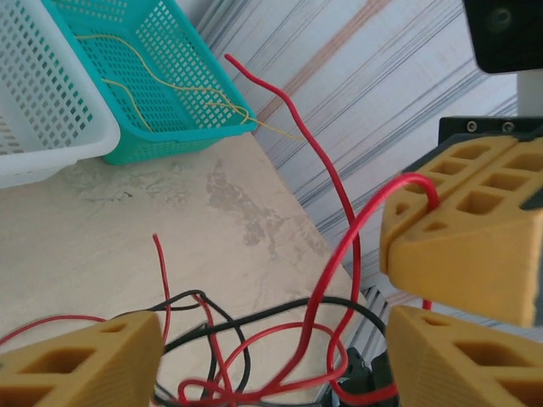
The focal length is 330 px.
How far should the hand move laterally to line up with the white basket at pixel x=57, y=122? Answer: left 23.4 centimeters
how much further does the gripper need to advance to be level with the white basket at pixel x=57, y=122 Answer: around 28.9 centimeters
